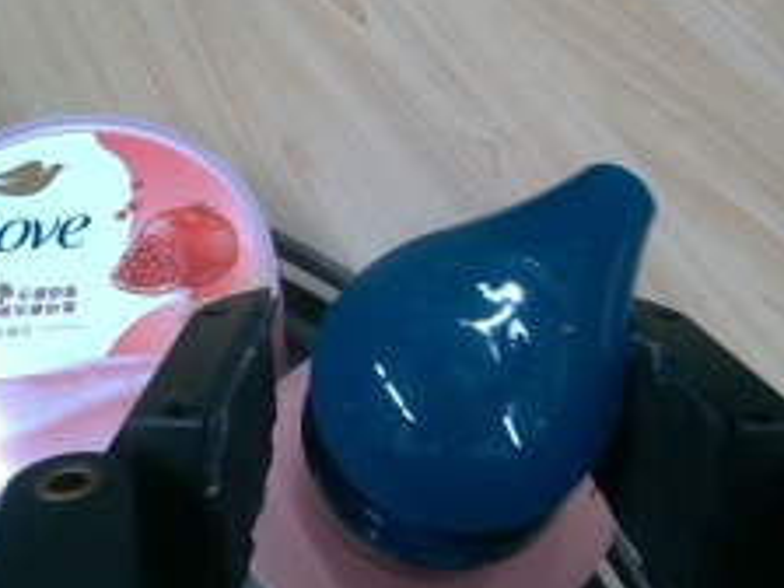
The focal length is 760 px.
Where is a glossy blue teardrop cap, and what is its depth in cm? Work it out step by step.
Position in the image: (474, 344)
Endpoints: (319, 333), (620, 383)
Size in the image = √((620 - 319)² + (383 - 333)²) = 305 px
Actual size ≈ 3.6 cm
Distance from the camera = focal length · actual size / size in the image = 760 · 3.6 / 305 = 9.0 cm
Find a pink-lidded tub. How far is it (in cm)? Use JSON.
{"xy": [43, 257], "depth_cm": 17.2}
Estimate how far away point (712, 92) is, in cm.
28.8
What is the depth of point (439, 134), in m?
0.28
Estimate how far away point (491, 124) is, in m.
0.28
